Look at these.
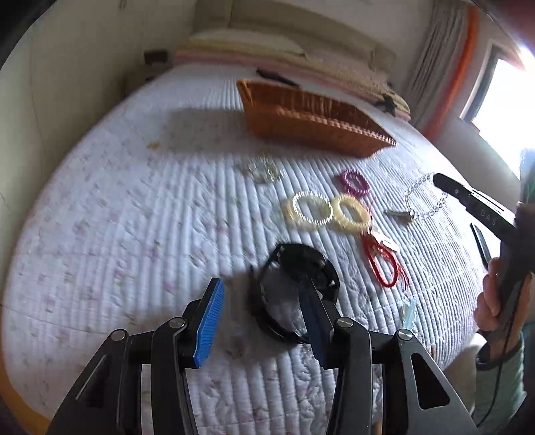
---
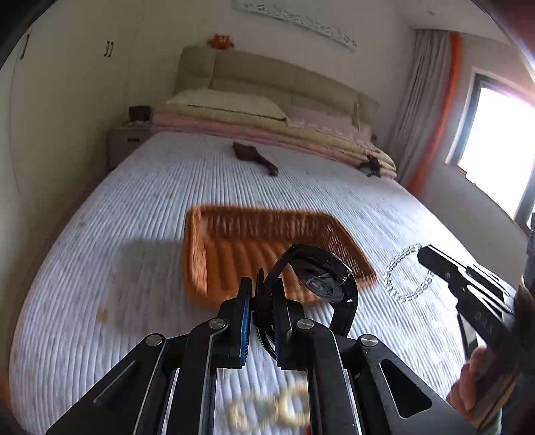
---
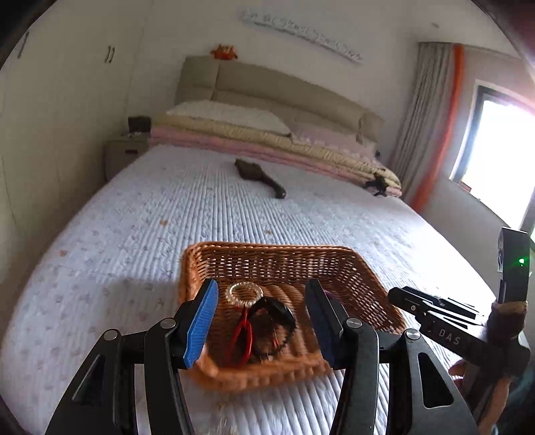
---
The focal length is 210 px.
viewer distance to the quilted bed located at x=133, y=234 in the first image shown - 0.154 m
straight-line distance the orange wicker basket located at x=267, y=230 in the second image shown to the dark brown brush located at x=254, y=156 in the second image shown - 0.500 m
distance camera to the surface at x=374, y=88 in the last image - 1.510 m
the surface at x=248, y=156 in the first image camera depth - 0.260 m
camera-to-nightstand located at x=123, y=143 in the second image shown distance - 1.253 m
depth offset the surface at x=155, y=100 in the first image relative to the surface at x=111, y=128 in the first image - 0.097 m
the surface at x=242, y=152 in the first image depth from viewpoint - 0.263 m
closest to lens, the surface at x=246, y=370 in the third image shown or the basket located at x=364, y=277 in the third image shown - The surface at x=246, y=370 in the third image shown
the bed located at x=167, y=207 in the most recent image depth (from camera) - 0.430 m
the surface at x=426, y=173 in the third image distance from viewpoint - 1.544 m
